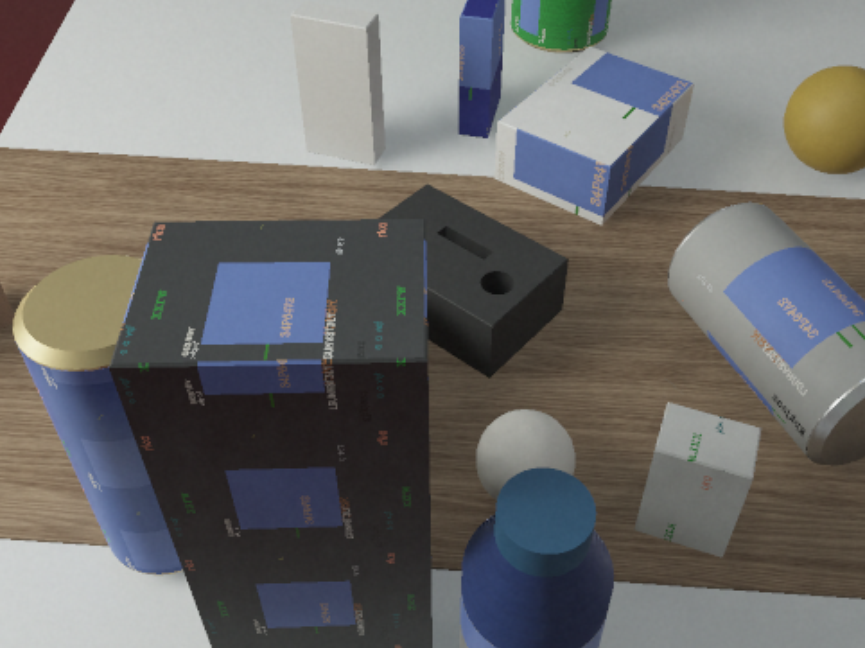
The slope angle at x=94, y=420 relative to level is 90°.
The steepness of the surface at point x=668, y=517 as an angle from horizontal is 90°.
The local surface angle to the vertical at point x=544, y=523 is 90°.
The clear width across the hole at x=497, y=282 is 1.7 centimetres.
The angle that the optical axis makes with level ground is 46°.
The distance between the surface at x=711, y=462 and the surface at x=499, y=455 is 8.5 centimetres.
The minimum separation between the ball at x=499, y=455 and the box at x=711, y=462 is 3.0 centimetres.
